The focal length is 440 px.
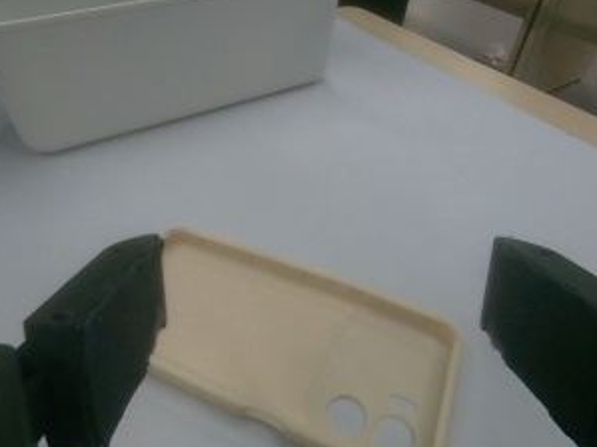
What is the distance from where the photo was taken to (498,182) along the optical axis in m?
0.31

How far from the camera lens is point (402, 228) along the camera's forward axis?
0.27 meters

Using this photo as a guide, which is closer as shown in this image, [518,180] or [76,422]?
[76,422]

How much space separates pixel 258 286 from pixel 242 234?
0.137 feet

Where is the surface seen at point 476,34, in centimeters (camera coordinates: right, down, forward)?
(92.7, -98.7, 230.1)

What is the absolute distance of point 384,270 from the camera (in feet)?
0.81

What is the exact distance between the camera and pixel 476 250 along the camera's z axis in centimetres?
26.3

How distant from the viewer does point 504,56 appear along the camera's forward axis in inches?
83.50

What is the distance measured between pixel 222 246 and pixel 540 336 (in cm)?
18.9

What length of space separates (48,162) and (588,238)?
1.193 feet

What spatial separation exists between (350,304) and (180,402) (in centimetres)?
9.6

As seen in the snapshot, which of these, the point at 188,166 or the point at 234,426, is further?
the point at 188,166

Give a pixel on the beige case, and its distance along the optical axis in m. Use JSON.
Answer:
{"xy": [262, 322], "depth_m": 0.218}

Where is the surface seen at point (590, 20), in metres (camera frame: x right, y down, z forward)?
(0.956, -0.666, 1.455)

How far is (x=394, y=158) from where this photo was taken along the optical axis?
32.8cm

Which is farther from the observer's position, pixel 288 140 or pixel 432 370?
pixel 288 140

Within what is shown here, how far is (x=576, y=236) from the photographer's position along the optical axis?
0.28 meters

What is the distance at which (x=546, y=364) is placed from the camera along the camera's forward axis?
7.8cm

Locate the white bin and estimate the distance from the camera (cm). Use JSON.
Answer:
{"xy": [142, 58], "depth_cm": 29.9}
